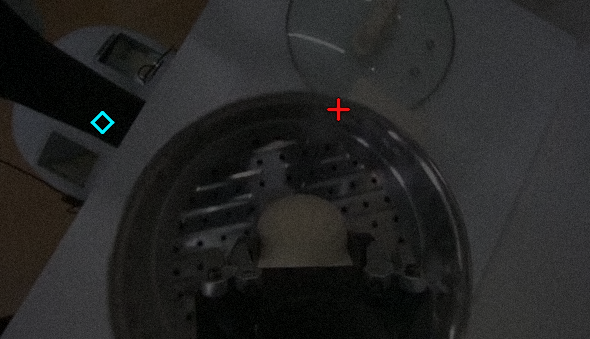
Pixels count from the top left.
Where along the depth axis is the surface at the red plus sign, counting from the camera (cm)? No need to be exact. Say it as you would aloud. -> twenty-seven centimetres
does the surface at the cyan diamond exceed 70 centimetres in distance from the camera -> yes
